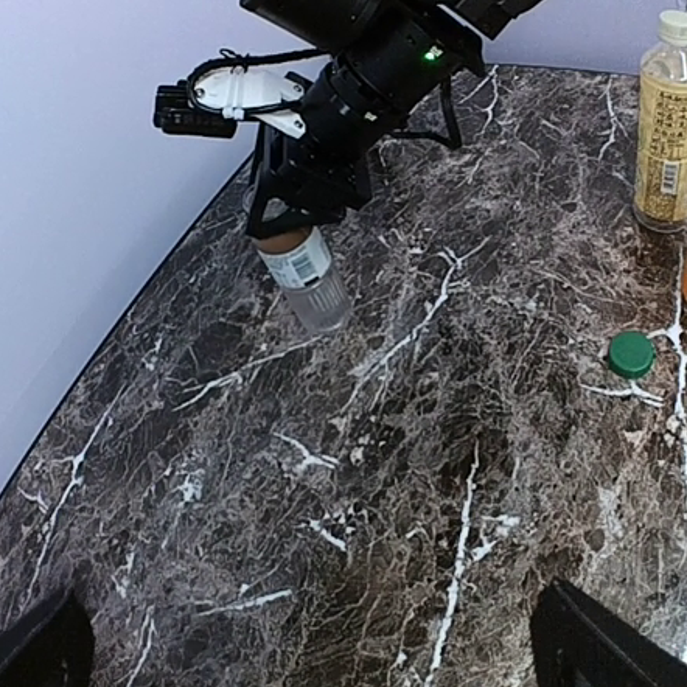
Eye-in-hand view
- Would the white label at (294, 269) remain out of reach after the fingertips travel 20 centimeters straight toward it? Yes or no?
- Yes.
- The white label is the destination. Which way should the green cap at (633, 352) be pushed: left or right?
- Left.
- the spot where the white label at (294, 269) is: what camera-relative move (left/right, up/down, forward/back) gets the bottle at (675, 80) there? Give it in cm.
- Left 29.2 centimeters; down 14.0 centimeters; forward 14.3 centimeters.
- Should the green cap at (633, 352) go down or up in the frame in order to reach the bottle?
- Up.
